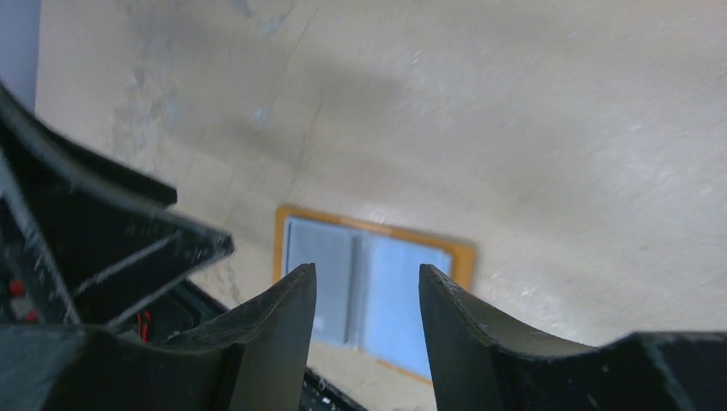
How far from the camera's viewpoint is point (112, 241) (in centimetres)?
16.1

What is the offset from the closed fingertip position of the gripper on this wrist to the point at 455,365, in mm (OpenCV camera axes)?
(22, 10, -62)

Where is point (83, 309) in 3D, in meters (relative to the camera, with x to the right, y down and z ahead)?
(-0.120, 0.041, 0.153)

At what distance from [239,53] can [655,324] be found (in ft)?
1.12

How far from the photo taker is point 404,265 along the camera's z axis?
0.26 metres

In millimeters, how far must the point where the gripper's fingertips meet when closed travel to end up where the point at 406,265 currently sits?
110

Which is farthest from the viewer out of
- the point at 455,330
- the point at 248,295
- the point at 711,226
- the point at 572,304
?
the point at 248,295

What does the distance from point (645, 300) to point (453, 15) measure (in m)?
0.20

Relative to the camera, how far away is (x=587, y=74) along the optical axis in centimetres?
20.1

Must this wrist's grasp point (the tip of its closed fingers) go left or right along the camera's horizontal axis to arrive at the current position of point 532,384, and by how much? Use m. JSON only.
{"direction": "right", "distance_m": 0.023}

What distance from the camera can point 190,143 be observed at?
342 millimetres

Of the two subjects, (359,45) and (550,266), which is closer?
(550,266)

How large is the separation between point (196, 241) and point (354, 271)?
118mm

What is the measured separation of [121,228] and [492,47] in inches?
8.59

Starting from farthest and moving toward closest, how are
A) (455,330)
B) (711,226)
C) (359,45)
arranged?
(359,45) > (711,226) > (455,330)

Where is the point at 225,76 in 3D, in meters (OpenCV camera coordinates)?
(-0.123, -0.113, 0.313)

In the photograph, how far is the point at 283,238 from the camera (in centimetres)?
30.8

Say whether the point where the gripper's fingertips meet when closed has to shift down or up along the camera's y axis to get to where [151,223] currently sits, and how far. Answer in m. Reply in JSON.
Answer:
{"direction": "up", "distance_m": 0.020}

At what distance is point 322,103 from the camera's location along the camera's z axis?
275 millimetres

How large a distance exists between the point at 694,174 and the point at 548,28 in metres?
0.11

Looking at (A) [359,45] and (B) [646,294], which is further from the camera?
(A) [359,45]

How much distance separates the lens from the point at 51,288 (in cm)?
13.8

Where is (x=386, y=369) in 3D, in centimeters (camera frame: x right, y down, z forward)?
(1.2, 12.2, 28.5)

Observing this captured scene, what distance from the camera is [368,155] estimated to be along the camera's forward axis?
0.27 meters

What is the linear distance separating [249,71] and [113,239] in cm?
18.8

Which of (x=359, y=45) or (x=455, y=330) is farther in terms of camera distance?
(x=359, y=45)

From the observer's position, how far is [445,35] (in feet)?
0.76
